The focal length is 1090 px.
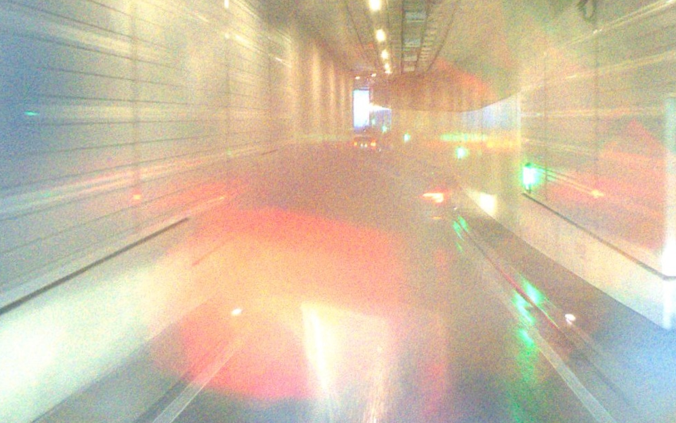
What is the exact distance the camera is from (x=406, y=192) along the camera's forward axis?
75.1 ft

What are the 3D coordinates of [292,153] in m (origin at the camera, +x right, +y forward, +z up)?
(-0.93, 22.48, 1.13)

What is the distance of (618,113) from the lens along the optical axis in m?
13.0

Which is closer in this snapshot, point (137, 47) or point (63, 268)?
point (63, 268)

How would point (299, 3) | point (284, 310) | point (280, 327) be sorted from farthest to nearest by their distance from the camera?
point (299, 3)
point (284, 310)
point (280, 327)

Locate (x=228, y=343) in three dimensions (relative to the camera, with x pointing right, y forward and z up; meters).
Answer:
(-0.99, 10.07, -1.14)

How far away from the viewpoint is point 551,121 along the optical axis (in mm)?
18778

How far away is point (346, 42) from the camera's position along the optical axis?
3228 centimetres

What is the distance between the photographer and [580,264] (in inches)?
629

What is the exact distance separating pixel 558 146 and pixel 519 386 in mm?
10058

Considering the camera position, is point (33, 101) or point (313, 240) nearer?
point (33, 101)

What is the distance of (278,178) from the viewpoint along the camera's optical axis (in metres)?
20.2

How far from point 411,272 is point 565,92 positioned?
6998 mm

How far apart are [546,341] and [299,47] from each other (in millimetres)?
15373

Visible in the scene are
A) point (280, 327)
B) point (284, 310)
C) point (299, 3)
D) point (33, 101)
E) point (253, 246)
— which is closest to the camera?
point (33, 101)

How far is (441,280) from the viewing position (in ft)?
74.9

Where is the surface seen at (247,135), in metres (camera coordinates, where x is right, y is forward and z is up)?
(-1.29, 15.82, 1.04)

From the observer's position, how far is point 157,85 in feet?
32.9

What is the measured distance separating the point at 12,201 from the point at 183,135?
4978 millimetres

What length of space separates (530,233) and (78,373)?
612 inches

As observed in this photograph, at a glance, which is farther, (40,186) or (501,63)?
(501,63)

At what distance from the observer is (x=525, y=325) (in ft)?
37.2

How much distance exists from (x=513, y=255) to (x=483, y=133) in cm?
1463
